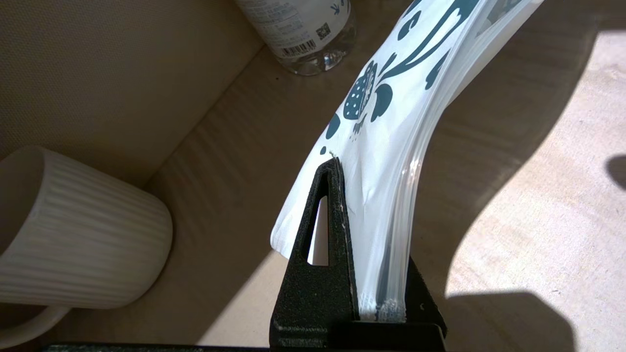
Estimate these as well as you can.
- Which is closer: the spot at (143, 135), the spot at (97, 305)?
- the spot at (97, 305)
- Which is closer: the spot at (577, 294), the spot at (93, 279)?
- the spot at (577, 294)
- Which is closer: the spot at (168, 301), the spot at (75, 263)?
- the spot at (75, 263)
- does the spot at (223, 316) exceed 30 cm in distance from the camera
- no
- What is the direct line distance between the spot at (223, 316) and the spot at (577, 294)?
- 18.6 cm
